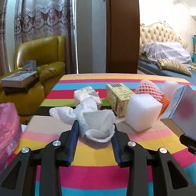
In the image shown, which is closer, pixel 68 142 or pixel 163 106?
pixel 68 142

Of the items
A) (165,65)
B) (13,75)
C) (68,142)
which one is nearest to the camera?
(68,142)

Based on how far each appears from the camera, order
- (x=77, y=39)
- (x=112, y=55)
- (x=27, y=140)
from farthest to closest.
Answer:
1. (x=77, y=39)
2. (x=112, y=55)
3. (x=27, y=140)

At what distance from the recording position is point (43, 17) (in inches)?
47.47

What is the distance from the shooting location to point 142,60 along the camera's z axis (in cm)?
171.7

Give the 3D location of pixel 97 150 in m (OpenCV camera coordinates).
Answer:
(-0.001, 0.097, 0.178)

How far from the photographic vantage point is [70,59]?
1.646m

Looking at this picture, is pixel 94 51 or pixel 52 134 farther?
pixel 94 51

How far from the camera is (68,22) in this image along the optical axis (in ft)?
4.361

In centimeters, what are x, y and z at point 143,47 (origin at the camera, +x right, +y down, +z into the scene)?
(84.0, -92.2, 164.1)

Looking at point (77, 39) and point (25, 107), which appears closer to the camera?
point (25, 107)

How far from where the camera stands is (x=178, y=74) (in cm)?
112.0

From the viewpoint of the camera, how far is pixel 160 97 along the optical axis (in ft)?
0.787

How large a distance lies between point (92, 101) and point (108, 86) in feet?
0.543

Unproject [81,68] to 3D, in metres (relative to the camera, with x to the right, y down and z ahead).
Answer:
(-0.255, -0.462, 1.604)

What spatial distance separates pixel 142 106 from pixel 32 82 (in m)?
1.137

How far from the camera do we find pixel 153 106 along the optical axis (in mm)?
182

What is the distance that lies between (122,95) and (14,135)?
266 millimetres

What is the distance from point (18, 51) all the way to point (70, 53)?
877mm

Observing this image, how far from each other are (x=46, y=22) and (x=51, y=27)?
0.149m

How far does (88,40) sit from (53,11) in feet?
2.707

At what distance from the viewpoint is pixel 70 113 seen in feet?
0.408

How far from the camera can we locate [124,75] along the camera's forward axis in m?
0.526
